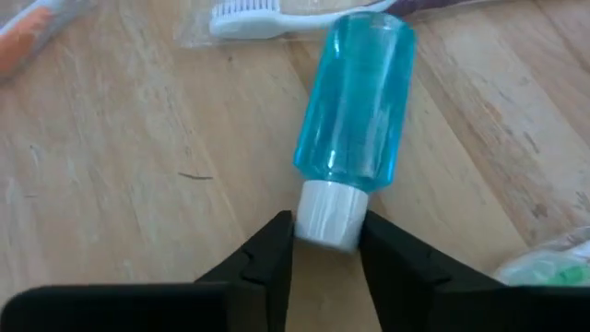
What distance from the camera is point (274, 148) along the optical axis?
119mm

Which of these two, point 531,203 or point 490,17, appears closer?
point 531,203

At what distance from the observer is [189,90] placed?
126mm

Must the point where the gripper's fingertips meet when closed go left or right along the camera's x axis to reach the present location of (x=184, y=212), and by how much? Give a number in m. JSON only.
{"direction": "left", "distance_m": 0.052}

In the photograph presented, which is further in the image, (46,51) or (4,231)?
(46,51)

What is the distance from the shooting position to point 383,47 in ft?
0.32

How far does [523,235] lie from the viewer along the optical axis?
0.11 m

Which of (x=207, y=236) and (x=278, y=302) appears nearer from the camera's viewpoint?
(x=278, y=302)

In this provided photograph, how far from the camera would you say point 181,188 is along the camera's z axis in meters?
0.12

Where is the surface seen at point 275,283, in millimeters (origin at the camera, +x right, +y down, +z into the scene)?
(-5, 26, 69)

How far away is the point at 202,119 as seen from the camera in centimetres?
12.3

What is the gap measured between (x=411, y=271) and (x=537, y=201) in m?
0.09

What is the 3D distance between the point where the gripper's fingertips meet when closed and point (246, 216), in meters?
0.03

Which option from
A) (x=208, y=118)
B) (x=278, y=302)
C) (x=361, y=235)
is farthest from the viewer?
(x=208, y=118)

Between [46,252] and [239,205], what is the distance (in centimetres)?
7.1

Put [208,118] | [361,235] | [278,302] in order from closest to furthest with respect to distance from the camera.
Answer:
[278,302] → [361,235] → [208,118]

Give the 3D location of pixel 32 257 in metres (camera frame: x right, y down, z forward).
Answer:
(-0.096, 0.032, 0.107)

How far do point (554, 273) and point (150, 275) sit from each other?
14.3 centimetres

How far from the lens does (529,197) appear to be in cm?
11.6

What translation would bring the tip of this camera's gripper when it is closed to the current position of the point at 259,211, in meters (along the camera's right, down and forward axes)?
(-0.024, -0.003, 0.003)

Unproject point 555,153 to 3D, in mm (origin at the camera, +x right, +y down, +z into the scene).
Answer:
(106, -6, 121)

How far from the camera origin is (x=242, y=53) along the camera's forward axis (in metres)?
0.13

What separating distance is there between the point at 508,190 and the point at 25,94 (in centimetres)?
20.2

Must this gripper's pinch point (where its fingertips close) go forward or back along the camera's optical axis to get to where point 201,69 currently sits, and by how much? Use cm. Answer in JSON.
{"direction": "forward", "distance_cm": 1.9}

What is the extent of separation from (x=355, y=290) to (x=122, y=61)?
135 millimetres

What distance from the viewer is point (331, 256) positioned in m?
0.11

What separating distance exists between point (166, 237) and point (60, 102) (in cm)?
7.5
